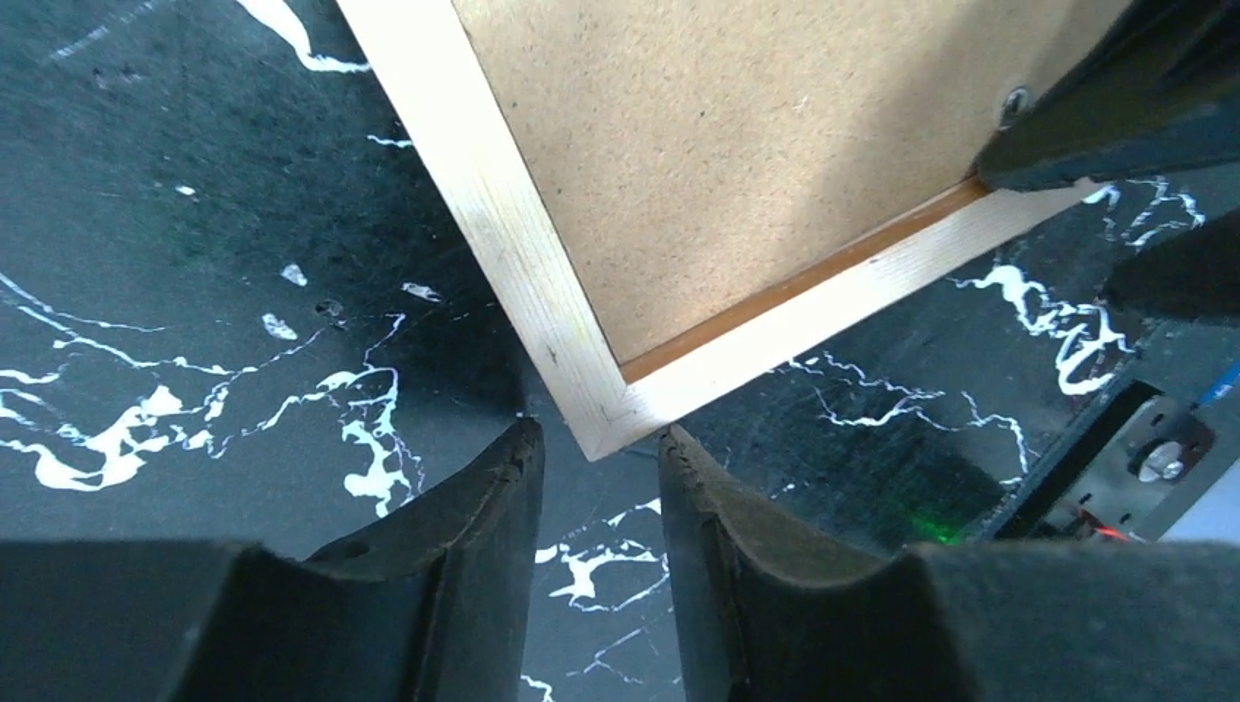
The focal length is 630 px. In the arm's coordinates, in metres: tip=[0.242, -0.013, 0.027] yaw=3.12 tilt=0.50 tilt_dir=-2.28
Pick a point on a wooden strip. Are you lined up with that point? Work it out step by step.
Wooden strip: at (970, 190)
Where the gripper would land: (598, 432)
Gap right in the picture ≈ 0.091 m
Gap up in the picture ≈ 0.051 m
Picture right, in the arm's axes = (cos(yaw), sin(yaw)) = (cos(3.12), sin(3.12)) = (-1.000, 0.022)
Picture up, in the arm's axes = (-sin(yaw), cos(yaw)) = (-0.022, -1.000)
Move = gap right * picture right + gap up * picture up = 0.091 * (-1.000, 0.022) + 0.051 * (-0.022, -1.000) = (-0.092, -0.049) m
Target = tip + move = (0.242, -0.013) + (-0.092, -0.049) = (0.150, -0.062) m
Distance to move = sqrt((-0.092)^2 + (-0.049)^2) = 0.104 m
Lined up (within 0.02 m)? 0.104 >= 0.02, so no
